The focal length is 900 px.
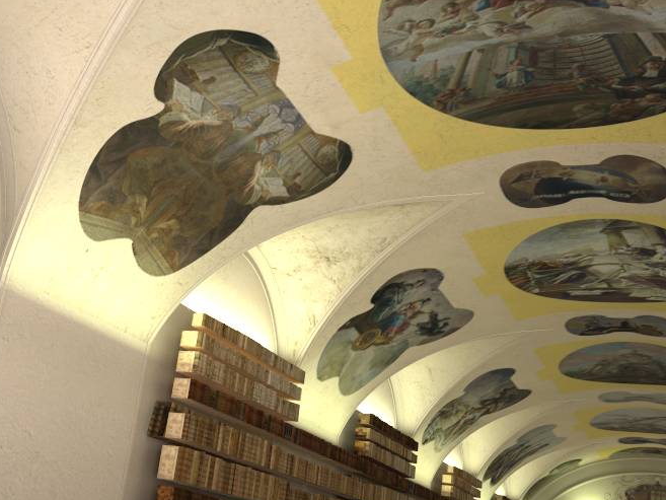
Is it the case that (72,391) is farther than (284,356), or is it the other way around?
(284,356)

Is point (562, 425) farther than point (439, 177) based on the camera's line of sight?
Yes

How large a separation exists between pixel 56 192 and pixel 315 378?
8588 millimetres

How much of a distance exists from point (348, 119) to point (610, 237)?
20.7ft

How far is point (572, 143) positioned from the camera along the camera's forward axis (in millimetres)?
12681

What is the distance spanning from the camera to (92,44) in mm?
9091

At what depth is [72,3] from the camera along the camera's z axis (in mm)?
8880

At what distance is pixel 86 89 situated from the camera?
9355 millimetres

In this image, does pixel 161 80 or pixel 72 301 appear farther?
pixel 72 301

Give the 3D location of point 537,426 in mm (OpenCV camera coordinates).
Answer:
(6678, 5782, 30074)

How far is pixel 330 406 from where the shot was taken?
61.0 feet

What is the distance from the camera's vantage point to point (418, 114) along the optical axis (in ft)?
38.9

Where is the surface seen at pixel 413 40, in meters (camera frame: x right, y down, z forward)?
(0.91, -2.40, 10.38)

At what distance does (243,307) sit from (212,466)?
3.28 m

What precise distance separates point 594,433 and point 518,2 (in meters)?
26.2

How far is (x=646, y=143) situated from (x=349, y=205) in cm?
419

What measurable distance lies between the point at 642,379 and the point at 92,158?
19514 millimetres

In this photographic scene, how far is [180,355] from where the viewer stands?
1282cm

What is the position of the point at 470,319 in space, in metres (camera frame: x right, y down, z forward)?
(2.93, 1.50, 19.54)

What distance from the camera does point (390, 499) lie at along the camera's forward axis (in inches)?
821

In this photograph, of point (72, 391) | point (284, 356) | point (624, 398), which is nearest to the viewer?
point (72, 391)

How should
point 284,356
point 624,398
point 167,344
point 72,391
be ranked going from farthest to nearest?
point 624,398 > point 284,356 > point 167,344 > point 72,391

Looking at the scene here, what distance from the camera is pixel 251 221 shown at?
12.8 metres
